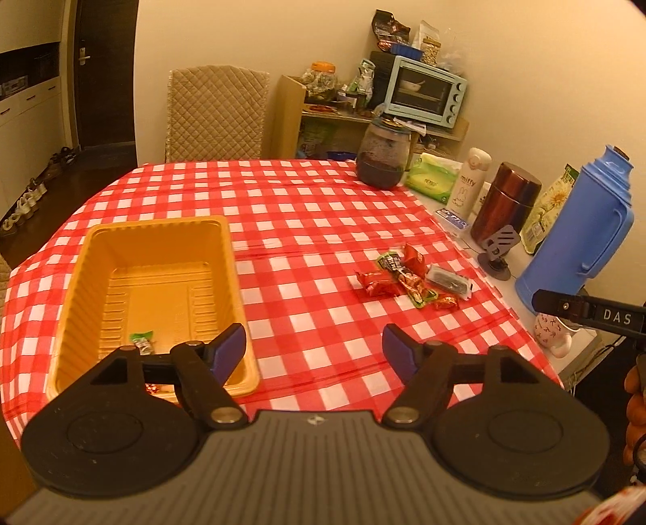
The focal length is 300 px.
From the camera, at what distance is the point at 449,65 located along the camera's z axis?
47.76 inches

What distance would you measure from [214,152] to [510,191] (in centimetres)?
114.1

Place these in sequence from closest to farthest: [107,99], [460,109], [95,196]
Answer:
[95,196] → [460,109] → [107,99]

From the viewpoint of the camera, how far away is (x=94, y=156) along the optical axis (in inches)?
89.82

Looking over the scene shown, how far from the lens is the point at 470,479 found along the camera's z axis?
0.121ft

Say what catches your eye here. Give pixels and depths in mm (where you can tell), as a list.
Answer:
- red packet (373, 282): 429 mm
- quilted chair (218, 113): 1135 mm
- green-edged bar (407, 278): 459 mm
- small red candy (446, 301): 443 mm
- dark packet (448, 280): 476 mm
- green-wrapped snack (141, 341)

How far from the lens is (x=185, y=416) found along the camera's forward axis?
56mm

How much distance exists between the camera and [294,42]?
1199mm

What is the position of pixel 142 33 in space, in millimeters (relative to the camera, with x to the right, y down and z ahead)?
(-800, -1032, 940)

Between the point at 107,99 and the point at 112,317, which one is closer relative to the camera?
the point at 112,317

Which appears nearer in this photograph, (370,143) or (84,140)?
(370,143)

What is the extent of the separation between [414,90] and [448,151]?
388 mm

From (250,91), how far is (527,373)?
1334mm

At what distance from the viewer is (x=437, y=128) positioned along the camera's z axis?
1.398 meters

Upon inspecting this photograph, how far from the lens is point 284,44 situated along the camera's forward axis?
1196 mm

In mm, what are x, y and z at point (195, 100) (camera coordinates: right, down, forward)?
(-494, -639, 1063)

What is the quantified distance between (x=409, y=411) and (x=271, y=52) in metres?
1.546

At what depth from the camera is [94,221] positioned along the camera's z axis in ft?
1.508
